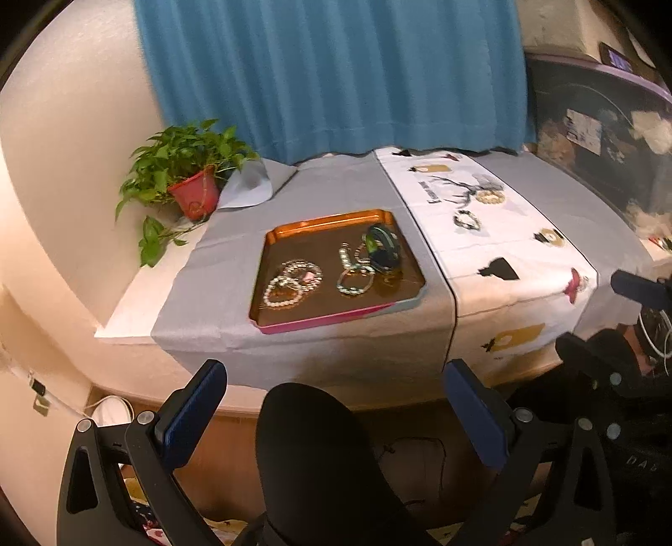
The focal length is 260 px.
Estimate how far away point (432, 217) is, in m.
0.479
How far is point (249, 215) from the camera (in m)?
0.634
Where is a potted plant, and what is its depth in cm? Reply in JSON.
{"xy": [187, 164], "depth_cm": 57.7}
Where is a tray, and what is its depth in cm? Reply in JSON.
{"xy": [316, 240], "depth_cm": 48.8}
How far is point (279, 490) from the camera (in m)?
0.190
